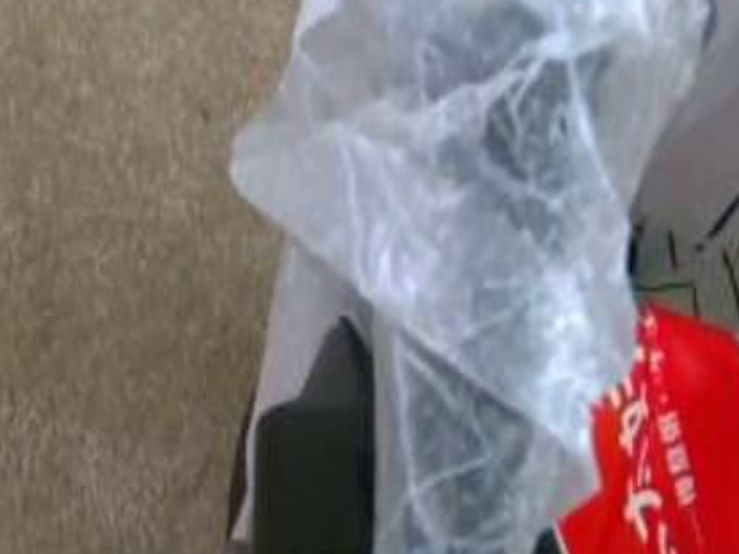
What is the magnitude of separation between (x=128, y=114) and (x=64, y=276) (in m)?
0.07

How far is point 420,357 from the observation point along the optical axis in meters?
0.10

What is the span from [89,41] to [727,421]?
0.32 meters

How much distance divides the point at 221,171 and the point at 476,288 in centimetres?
34.3

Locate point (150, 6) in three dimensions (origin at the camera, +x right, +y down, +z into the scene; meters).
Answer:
(-0.113, -0.103, 0.445)

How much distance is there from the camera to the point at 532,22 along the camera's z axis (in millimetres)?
108

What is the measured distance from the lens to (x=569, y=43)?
0.349 ft

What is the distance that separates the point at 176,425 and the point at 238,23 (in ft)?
0.56

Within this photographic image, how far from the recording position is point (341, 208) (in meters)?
0.12

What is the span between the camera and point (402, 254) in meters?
0.11

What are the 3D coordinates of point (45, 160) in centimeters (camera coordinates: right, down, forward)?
(-15.0, -4.0, 39.4)

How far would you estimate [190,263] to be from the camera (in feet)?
1.34

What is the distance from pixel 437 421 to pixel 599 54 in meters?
0.04

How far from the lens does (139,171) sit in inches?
16.26

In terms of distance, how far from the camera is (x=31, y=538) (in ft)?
1.11

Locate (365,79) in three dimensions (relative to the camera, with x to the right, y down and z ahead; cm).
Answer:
(-0.1, -2.1, 12.5)

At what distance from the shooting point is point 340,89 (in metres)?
0.13
